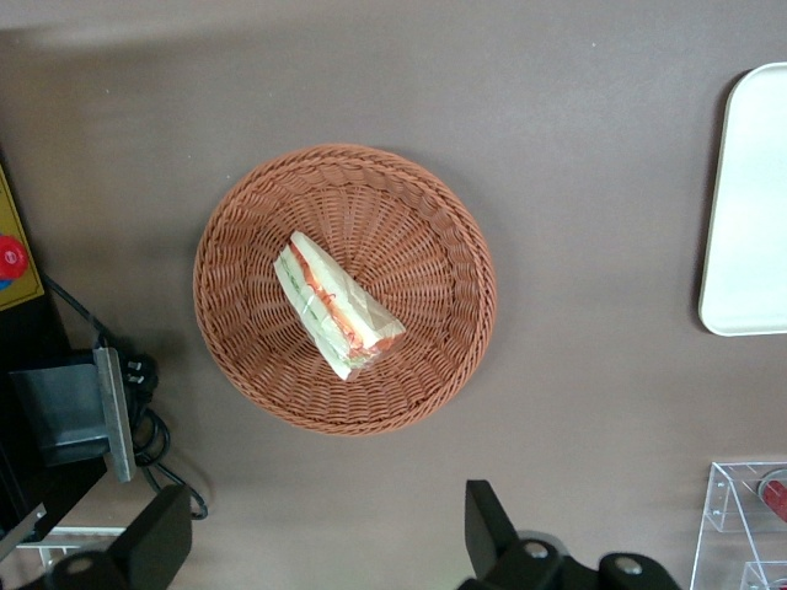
the basket measured width = 0.290 metres
measured depth of the basket = 0.470 metres
